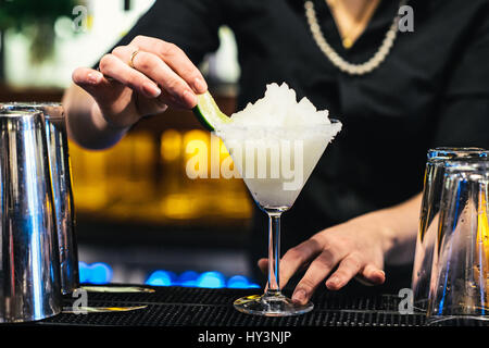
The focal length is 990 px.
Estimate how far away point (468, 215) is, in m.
0.77
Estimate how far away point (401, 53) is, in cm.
117.2
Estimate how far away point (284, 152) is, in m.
0.85
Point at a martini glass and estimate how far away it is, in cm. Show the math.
Location: (276, 191)
Endpoints: (270, 315), (278, 128)
Size in pixels = sqrt((278 - 270)^2 + (315 - 128)^2) = 187 px
Actual size: about 16.2 cm
Distance from the camera = focal length * actual size / size in pixels = 990 * 16.2 / 187 = 85.8 cm
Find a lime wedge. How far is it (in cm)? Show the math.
Location: (209, 112)
Endpoints: (198, 95), (217, 124)
Size in pixels = sqrt((217 - 198)^2 + (124 - 95)^2) = 35 px
Actual size: about 3.1 cm
Distance from the camera = focal length * actual size / size in pixels = 990 * 3.1 / 35 = 87.7 cm
